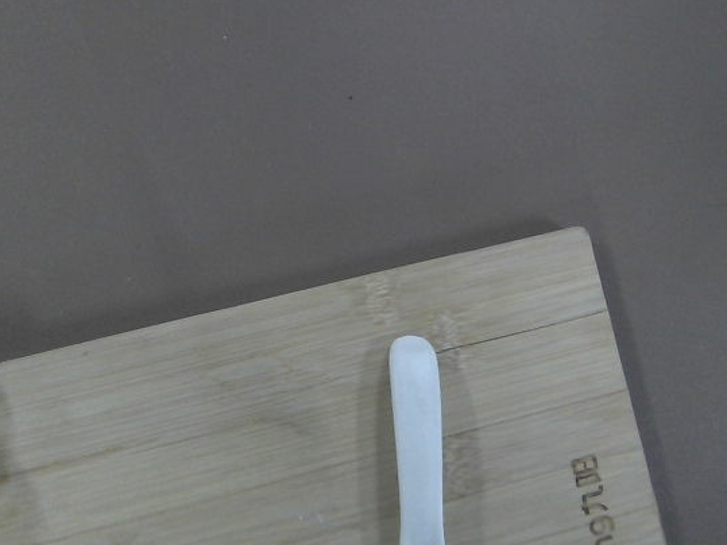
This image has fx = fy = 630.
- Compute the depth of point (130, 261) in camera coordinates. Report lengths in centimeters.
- 24.0 cm
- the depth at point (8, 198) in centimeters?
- 23.8 cm
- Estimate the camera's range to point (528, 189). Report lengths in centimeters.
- 25.0 cm
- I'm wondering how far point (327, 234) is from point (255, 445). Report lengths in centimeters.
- 8.3 cm
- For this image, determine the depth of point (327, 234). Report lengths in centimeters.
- 24.4 cm
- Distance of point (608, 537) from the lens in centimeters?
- 22.9 cm
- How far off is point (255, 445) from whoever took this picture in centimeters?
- 22.4 cm
